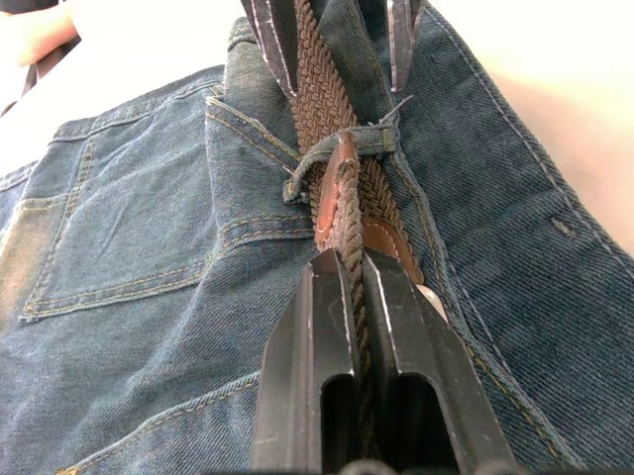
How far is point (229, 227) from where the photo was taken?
15.6cm

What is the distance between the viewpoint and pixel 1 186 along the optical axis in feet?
1.222

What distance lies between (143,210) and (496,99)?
0.195 metres

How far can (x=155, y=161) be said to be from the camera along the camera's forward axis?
25.2 cm

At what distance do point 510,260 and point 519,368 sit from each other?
3.0 centimetres

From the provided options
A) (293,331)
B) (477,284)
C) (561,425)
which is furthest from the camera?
(477,284)

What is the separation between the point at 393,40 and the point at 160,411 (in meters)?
0.163

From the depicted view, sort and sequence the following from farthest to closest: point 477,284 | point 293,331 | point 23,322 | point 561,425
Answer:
point 23,322 → point 477,284 → point 561,425 → point 293,331

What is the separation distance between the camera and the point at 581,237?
108 millimetres

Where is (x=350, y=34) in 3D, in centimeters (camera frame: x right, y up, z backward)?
(1.5, 9.0, -17.3)

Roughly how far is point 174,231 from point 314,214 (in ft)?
0.341

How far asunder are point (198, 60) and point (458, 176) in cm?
23.7

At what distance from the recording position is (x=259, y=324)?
139 mm

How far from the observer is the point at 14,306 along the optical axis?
0.786ft

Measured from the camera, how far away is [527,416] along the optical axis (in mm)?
94

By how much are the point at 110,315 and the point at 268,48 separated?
150mm

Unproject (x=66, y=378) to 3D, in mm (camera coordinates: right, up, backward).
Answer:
(-121, -69, -186)

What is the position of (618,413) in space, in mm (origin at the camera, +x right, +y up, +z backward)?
(70, -41, -89)

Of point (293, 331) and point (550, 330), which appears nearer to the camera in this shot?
point (293, 331)

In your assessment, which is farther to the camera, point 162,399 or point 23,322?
point 23,322

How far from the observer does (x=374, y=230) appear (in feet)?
0.368

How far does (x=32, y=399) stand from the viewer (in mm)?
188
